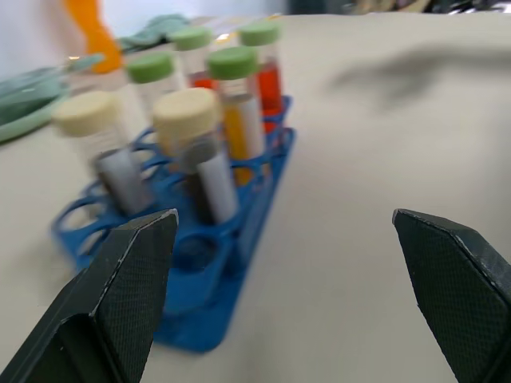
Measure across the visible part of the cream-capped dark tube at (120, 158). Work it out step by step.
True span ≈ 7.8 cm
Edge pixels: (74, 96), (152, 201)
Span in pixels = √((152 - 74)² + (201 - 96)²) = 131 px
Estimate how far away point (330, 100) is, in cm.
38.4
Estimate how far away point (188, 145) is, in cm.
16.5
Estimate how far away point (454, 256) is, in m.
0.071
